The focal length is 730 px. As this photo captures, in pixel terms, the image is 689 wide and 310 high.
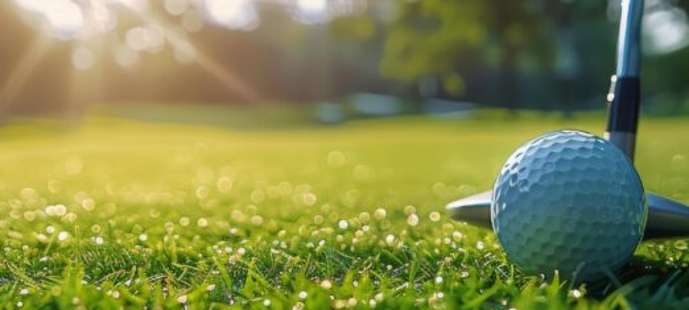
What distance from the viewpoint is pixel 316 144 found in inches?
507

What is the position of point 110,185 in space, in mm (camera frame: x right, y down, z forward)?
(-1698, 222, 5245)

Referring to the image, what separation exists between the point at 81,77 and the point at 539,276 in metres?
37.3

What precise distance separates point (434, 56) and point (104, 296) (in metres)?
24.2

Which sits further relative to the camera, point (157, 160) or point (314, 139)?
point (314, 139)

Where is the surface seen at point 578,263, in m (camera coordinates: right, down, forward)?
(0.54, 0.25, 1.71)

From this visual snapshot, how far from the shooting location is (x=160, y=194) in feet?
14.3

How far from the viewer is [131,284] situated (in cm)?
171

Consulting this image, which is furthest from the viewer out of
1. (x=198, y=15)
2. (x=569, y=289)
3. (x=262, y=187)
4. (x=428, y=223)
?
(x=198, y=15)

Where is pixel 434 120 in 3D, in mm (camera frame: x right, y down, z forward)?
(3325, -1244, 27474)

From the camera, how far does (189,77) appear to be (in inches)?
1793

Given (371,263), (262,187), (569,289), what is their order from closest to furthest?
(569,289), (371,263), (262,187)

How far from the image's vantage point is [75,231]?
8.69ft

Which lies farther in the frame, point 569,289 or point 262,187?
point 262,187

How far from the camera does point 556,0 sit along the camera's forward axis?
23.0m

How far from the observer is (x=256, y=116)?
33122 mm

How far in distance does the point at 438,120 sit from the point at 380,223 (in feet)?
81.5

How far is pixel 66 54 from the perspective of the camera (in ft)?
115

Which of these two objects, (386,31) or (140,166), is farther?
(386,31)

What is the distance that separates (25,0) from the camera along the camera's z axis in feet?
107

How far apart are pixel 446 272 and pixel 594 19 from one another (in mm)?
26286

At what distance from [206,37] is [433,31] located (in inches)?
948

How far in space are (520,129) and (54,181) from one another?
12.7m
